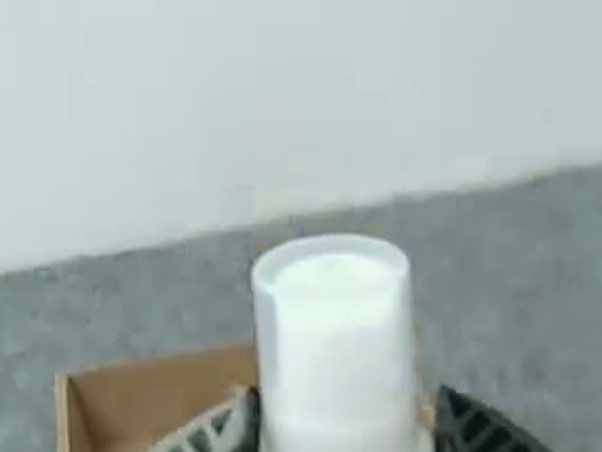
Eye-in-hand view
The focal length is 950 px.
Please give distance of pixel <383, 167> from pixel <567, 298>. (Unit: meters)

0.168 meters

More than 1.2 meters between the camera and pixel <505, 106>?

no

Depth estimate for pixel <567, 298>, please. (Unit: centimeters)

49.3 centimeters

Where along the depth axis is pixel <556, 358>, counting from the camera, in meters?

0.455 meters

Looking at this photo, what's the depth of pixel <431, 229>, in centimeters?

55.1 centimeters

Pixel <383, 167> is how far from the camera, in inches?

24.2 inches

